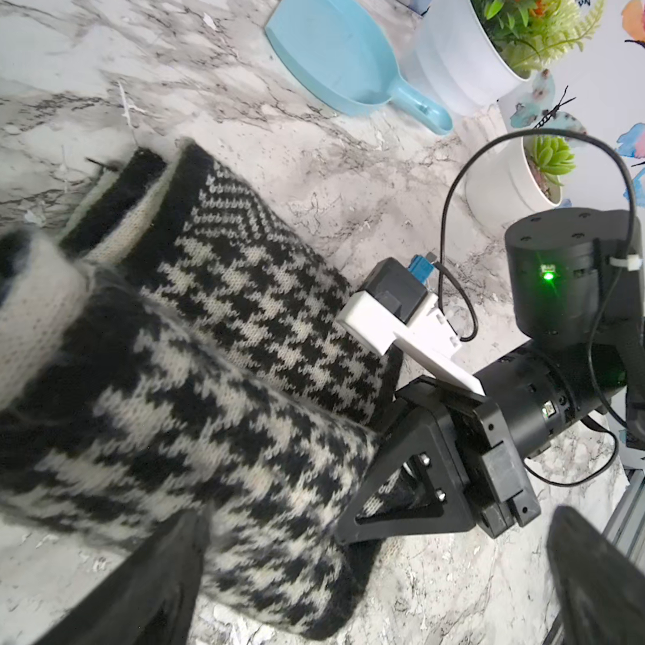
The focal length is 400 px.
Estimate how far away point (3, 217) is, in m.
0.19
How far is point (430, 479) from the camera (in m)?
0.20
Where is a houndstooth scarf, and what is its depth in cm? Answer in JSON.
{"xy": [122, 401], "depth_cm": 13.0}
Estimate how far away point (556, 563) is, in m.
0.09
